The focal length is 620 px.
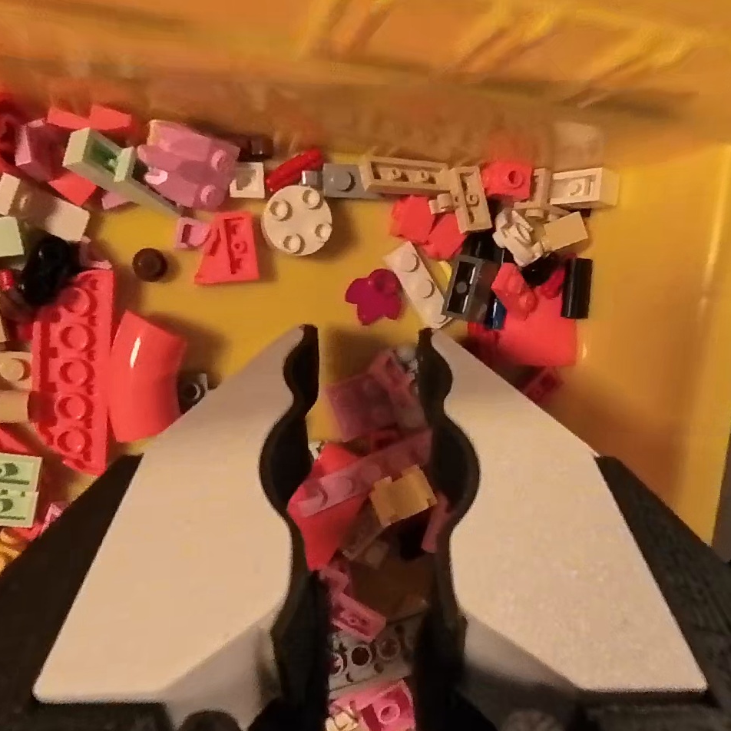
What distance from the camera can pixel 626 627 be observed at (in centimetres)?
6.8

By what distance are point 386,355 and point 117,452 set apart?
0.072 m

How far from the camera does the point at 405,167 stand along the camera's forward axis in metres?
0.157

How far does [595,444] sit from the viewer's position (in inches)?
6.72

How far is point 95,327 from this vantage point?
144 mm

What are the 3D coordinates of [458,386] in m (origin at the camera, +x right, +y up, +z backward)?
(0.017, -0.004, -0.112)

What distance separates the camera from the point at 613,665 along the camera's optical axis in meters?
0.064

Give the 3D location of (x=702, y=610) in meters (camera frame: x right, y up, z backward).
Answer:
(0.039, -0.029, -0.070)

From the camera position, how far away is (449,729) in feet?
0.590

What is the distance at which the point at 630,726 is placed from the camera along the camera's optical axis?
5.9 centimetres

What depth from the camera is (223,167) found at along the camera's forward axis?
14.4cm

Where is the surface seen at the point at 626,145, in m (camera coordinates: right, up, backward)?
(0.059, 0.049, -0.142)

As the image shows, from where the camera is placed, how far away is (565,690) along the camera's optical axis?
62mm
